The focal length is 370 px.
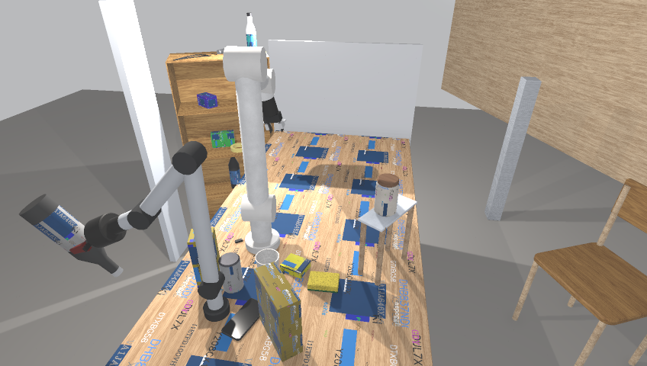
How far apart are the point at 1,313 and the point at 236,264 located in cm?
191.3

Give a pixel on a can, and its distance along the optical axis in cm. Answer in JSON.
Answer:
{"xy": [231, 272], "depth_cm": 113.2}

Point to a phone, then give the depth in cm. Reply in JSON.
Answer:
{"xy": [242, 320], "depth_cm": 107.9}

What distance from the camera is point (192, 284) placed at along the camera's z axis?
1212 mm

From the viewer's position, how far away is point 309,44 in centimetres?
208.6

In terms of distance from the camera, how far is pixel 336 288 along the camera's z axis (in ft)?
3.838

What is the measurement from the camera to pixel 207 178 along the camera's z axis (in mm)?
2756

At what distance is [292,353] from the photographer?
0.978 metres

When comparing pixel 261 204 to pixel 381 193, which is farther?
pixel 261 204

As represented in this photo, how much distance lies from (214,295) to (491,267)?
6.601ft

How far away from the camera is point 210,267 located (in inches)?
39.29

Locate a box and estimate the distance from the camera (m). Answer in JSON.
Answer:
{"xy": [295, 265], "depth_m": 1.251}

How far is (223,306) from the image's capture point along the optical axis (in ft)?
3.572

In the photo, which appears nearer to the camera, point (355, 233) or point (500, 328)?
point (355, 233)

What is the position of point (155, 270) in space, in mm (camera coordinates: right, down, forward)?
(-1106, 574, 2402)

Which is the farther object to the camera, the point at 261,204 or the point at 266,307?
the point at 261,204

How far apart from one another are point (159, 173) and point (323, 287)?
1466 millimetres

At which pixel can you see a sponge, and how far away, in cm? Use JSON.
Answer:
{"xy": [323, 281], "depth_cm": 118.7}

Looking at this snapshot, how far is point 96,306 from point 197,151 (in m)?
1.849

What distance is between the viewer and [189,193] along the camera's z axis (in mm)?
875

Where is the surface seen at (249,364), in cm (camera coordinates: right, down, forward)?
(-19.7, 48.0, 96.8)
